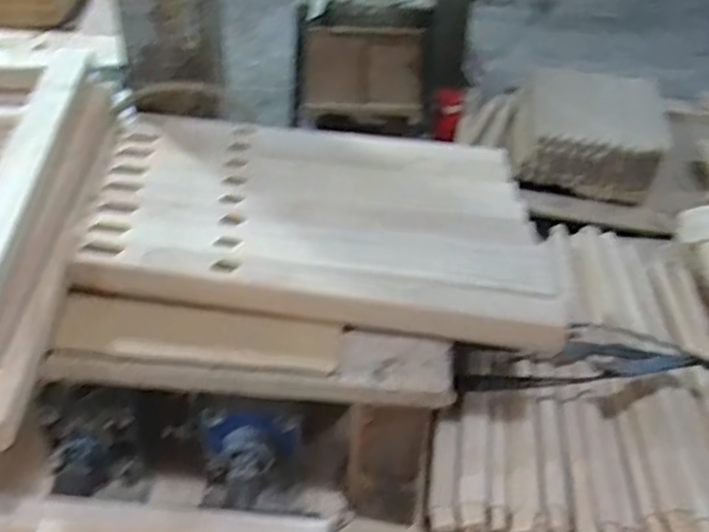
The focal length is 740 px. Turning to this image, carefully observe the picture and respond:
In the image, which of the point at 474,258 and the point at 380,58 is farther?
the point at 380,58

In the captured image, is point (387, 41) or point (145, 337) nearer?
point (145, 337)

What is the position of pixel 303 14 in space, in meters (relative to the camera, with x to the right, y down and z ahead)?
(-0.163, -0.800, 2.327)

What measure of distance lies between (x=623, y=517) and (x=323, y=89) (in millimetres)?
1969

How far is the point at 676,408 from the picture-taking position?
2.397 feet

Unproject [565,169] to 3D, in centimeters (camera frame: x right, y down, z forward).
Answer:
(63.4, -29.0, 221.7)

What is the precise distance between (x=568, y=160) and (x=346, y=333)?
1.73 meters

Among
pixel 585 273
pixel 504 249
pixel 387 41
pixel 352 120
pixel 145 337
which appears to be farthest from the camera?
pixel 352 120

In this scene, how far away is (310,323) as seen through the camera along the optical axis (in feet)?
2.07

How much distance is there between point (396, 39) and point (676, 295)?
156.6 cm

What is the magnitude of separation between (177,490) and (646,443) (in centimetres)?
45.5

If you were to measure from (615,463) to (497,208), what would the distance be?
0.859ft

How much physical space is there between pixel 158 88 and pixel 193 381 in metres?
0.36

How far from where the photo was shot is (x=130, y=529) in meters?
0.58

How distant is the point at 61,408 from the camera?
678 millimetres

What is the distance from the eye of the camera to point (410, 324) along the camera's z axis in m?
0.62

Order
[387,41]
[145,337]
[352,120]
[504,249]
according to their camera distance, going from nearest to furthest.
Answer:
1. [145,337]
2. [504,249]
3. [387,41]
4. [352,120]

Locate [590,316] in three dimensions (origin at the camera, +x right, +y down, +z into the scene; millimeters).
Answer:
(260, 56, 818)

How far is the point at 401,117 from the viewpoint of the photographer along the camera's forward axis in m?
2.50

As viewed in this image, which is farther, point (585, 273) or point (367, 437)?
point (585, 273)

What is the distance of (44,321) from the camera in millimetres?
591

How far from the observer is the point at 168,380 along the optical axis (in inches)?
23.72

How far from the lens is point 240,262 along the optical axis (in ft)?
2.06
